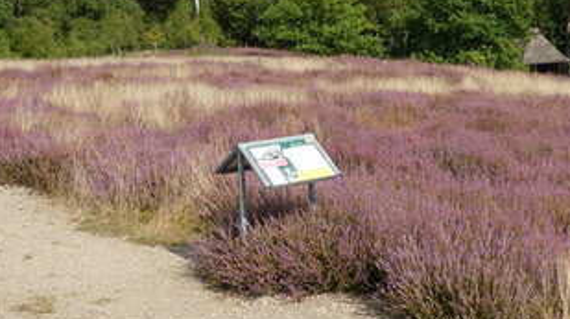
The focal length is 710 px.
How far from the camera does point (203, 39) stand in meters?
46.6

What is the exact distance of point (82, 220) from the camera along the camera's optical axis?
277 inches

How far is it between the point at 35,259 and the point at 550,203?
4.25 meters

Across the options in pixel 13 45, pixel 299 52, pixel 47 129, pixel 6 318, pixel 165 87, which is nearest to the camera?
pixel 6 318

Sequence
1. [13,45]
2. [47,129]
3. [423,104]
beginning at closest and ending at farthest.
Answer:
1. [47,129]
2. [423,104]
3. [13,45]

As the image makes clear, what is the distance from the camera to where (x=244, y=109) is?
11.3 metres

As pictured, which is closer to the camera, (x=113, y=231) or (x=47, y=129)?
(x=113, y=231)

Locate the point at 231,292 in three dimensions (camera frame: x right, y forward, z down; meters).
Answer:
(-0.39, 5.22, 0.98)

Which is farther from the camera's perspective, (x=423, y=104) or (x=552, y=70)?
(x=552, y=70)

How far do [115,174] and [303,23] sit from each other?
3082cm

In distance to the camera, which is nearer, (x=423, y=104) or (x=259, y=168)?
(x=259, y=168)

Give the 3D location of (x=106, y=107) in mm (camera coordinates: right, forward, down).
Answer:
(-3062, 12113, -888)

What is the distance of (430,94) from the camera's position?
14059 millimetres

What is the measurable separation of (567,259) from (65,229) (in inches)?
179

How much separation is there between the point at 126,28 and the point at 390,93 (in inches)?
1481

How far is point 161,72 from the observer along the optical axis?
19702 mm

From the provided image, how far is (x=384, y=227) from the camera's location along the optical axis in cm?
513

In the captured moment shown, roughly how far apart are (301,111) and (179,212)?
4.30 metres

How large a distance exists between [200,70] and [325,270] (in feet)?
52.1

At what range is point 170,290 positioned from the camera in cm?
529

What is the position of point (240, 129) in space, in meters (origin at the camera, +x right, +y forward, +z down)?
(-0.60, 9.61, -0.40)

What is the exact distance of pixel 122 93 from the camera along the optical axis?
46.4ft

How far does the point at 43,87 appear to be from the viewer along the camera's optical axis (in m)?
14.9
